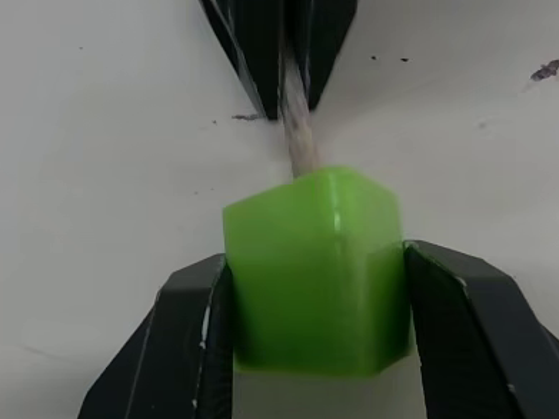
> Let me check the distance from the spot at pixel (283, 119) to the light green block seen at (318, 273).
around 3.4 cm
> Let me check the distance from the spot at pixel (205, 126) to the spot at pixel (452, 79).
around 4.8 cm
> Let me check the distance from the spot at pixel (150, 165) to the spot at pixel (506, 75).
around 7.1 cm
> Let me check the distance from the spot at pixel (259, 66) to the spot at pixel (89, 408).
around 5.7 cm
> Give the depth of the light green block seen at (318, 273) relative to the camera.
around 8.1 cm
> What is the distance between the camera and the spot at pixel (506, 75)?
around 11.0 cm
